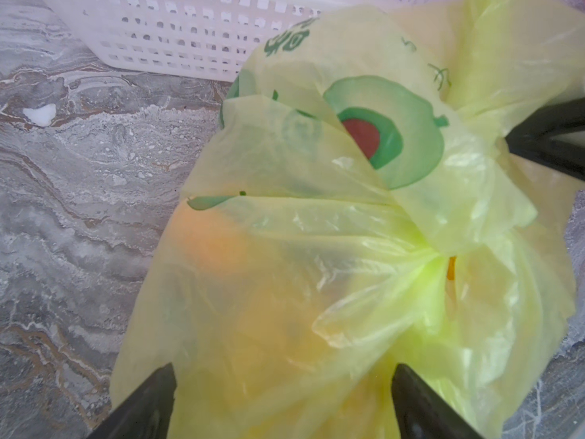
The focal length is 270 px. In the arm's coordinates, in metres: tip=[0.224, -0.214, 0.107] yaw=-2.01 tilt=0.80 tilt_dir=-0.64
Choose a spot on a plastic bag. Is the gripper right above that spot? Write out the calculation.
Plastic bag: at (356, 248)
Spot straight below the gripper: (251, 352)
Offset right in the image: about 0.019 m
Offset up in the image: about 0.040 m
Image right, in the arm's axes = (cos(yaw), sin(yaw)) = (cos(-2.01), sin(-2.01)) = (-0.425, -0.905)
Image up, in the arm's axes = (-sin(yaw), cos(yaw)) = (0.905, -0.425)
Move = offset right * image right + offset up * image up = 0.019 * (-0.425, -0.905) + 0.040 * (0.905, -0.425) = (0.028, -0.034) m
New position = tip + move = (0.224, -0.214) + (0.028, -0.034) = (0.252, -0.248) m
Distance to move = sqrt(0.028^2 + (-0.034)^2) = 0.044 m
Lined up (within 0.02 m)? 0.044 >= 0.02, so no
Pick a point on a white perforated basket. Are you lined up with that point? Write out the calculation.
White perforated basket: at (192, 35)
Spot straight below the gripper: (251, 352)
Offset right in the image: about -0.051 m
Offset up in the image: about 0.189 m
Image right, in the arm's axes = (cos(yaw), sin(yaw)) = (cos(-2.01), sin(-2.01)) = (-0.425, -0.905)
Image up, in the arm's axes = (-sin(yaw), cos(yaw)) = (0.905, -0.425)
Move = offset right * image right + offset up * image up = -0.051 * (-0.425, -0.905) + 0.189 * (0.905, -0.425) = (0.193, -0.034) m
New position = tip + move = (0.224, -0.214) + (0.193, -0.034) = (0.417, -0.248) m
Distance to move = sqrt(0.193^2 + (-0.034)^2) = 0.196 m
Lined up (within 0.02 m)? 0.196 >= 0.02, so no
